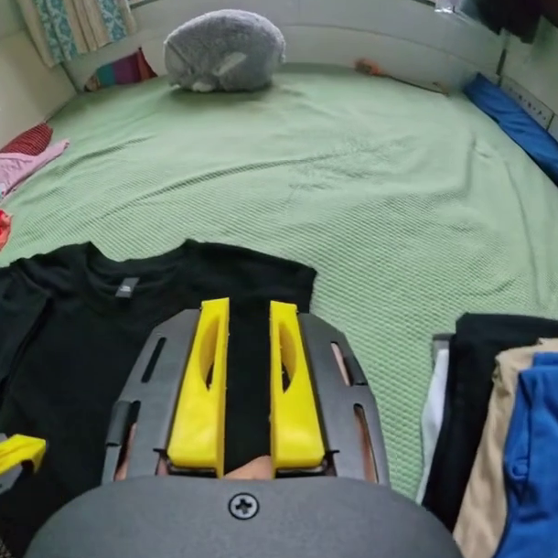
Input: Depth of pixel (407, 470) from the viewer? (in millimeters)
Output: ~206 mm
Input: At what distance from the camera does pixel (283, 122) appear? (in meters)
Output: ~0.636 m
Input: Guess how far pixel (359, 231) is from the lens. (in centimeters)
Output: ~38.0 cm
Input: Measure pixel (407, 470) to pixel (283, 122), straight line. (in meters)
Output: ~0.769 m
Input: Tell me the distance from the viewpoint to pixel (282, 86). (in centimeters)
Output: ~81.7 cm
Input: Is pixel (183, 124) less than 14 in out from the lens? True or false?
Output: false
